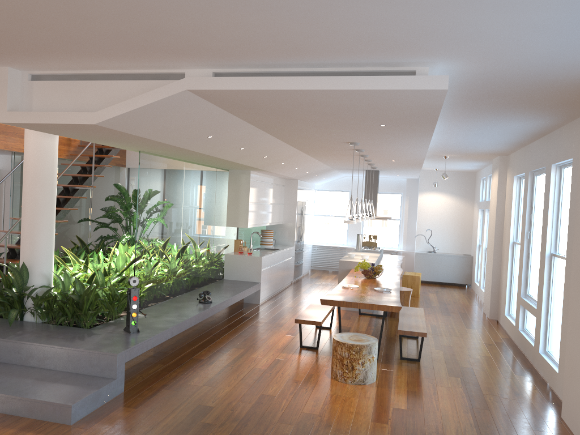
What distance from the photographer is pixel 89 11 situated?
2.65 metres

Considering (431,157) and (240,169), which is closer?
(240,169)

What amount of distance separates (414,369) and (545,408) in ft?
4.40

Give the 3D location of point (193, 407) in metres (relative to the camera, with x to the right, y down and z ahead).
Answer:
(-0.80, 1.59, 4.20)

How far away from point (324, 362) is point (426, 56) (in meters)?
3.61

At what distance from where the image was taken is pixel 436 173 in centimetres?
1223

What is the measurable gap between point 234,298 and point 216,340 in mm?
1087

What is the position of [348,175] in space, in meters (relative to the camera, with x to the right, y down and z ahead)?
(1.47, -1.07, 12.72)

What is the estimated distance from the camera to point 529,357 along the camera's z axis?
20.0 feet

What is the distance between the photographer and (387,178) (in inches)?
513

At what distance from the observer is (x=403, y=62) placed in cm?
328

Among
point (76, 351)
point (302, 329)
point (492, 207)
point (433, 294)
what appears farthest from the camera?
point (433, 294)

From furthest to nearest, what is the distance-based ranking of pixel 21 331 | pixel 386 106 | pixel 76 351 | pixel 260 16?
pixel 21 331, pixel 76 351, pixel 386 106, pixel 260 16

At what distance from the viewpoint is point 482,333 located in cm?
732

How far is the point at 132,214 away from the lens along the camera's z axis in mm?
9011

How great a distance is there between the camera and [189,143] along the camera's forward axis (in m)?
5.14

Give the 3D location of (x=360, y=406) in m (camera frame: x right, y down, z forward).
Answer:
(0.62, 1.66, 4.40)

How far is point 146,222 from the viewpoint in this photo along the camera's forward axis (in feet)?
19.8

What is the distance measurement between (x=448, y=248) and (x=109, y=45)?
34.3 ft

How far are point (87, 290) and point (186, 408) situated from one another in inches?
69.7

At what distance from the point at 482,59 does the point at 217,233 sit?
5853 millimetres

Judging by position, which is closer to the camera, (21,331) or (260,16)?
(260,16)

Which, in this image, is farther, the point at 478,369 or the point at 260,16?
the point at 478,369
